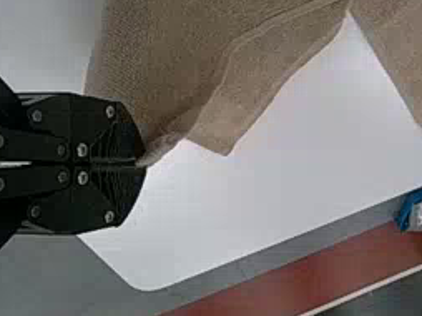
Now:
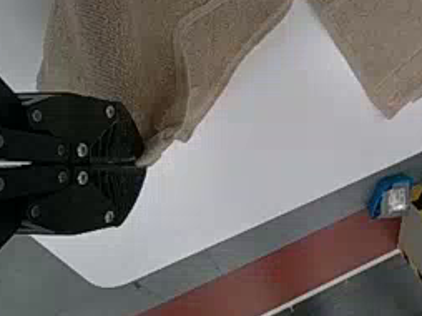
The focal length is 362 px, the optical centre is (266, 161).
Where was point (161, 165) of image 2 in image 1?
[205, 177]
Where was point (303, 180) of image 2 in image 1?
[340, 195]
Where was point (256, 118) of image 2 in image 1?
[299, 135]
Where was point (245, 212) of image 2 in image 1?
[281, 224]
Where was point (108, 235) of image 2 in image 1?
[150, 241]
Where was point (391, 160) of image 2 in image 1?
out of view
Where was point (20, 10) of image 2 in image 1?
[90, 32]
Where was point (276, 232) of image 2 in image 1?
[302, 239]
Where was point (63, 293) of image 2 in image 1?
[93, 289]
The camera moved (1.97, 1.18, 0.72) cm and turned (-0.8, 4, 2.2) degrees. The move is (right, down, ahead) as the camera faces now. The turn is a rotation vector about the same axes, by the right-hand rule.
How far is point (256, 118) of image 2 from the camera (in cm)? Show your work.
In image 1: (299, 135)
Lens distortion: small
With the camera's turn undone = (299, 135) rotated by (0.8, -4, -2.2) degrees = (273, 129)
Shift in x = 273 - 256 = 17 px
Pixels from centre = 273 - 266 = 7 px
Depth = (focal length * move right - pixels from centre * move ahead) / shift = (362 * 1.97 - 7 * 0.72) / 17 = (713.14 - 5.04) / 17 = 708.1 / 17 = 41.7 cm
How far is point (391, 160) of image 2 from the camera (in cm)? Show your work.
In image 1: out of view, so can't triangulate
Estimated depth ≈ 58.7 cm
